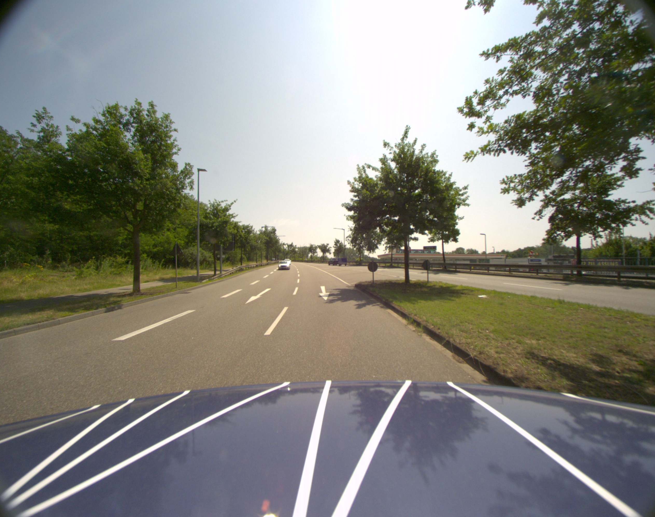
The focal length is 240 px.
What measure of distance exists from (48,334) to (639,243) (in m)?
48.7

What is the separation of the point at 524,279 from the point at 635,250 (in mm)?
26221

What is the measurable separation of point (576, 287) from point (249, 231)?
109ft

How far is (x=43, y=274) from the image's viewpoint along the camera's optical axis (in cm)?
1638

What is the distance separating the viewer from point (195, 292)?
47.1ft

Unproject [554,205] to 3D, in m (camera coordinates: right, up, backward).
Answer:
(13.97, 3.26, -14.46)

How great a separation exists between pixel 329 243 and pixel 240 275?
4714cm

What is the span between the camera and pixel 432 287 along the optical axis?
39.1 feet

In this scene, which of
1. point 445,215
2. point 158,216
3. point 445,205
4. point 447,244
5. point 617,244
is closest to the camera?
point 445,215

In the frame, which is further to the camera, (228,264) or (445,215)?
(228,264)

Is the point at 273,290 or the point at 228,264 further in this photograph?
the point at 228,264

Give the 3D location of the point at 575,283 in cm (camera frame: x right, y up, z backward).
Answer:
(1321, -133, -1244)

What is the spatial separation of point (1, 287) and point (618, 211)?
32.9 m

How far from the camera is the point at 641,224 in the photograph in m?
11.7

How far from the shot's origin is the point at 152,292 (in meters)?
13.2

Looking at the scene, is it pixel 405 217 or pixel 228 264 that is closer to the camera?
pixel 405 217

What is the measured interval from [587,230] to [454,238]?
1089 centimetres

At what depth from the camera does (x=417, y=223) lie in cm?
1081

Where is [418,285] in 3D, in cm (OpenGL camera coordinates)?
(479, -145, -1241)

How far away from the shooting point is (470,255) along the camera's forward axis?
58291 mm

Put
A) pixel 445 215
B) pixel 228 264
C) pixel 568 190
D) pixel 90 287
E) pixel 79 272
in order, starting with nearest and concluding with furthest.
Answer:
pixel 568 190 → pixel 445 215 → pixel 90 287 → pixel 79 272 → pixel 228 264

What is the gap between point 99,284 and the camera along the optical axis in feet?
48.3

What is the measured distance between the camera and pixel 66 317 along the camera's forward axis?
7.59m
